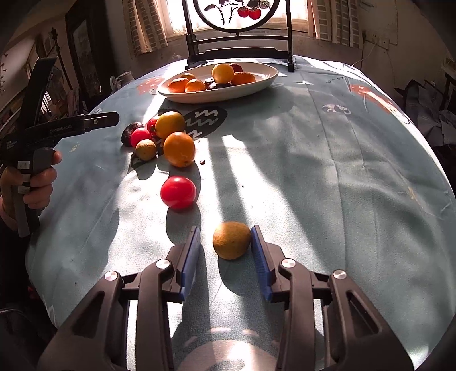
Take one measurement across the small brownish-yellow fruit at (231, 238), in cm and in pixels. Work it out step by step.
Actual size ≈ 2.6 cm
Edge pixels: (231, 221), (231, 260)
Size in pixels = 260 - 221 = 39 px
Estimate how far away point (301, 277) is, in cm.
6.7
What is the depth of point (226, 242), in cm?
10.6
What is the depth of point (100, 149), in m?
0.254
